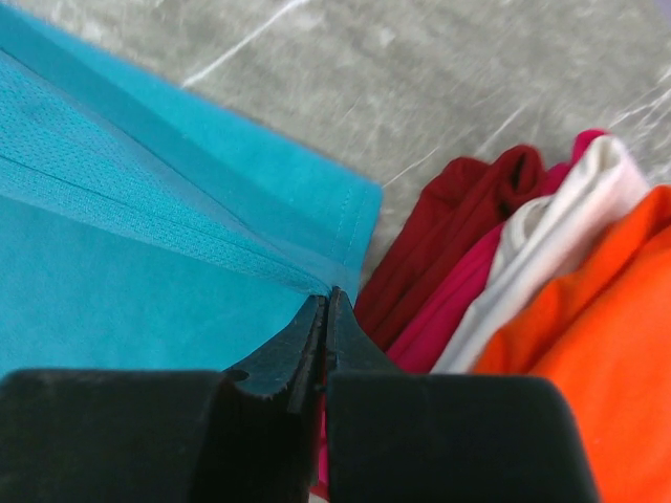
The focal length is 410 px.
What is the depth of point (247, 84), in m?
0.18
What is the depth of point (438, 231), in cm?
21.0
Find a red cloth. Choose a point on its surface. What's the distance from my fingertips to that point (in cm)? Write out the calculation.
Where the fingertips would meet: pixel (329, 300), depth ≈ 14.9 cm
Red cloth: pixel (474, 194), depth ≈ 20.5 cm
Ahead = object depth - fingertip depth = 20.5 - 14.9 = 5.6 cm
Right of the fingertips ≈ 7.0 cm
Down from the fingertips ≈ -4.6 cm
Straight-line distance = √(ahead² + right² + down²) = √(5.6² + 7.0² + (-4.6)²) = 10.1 cm
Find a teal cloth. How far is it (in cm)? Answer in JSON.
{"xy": [138, 282], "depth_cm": 18.8}
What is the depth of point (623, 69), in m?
0.25
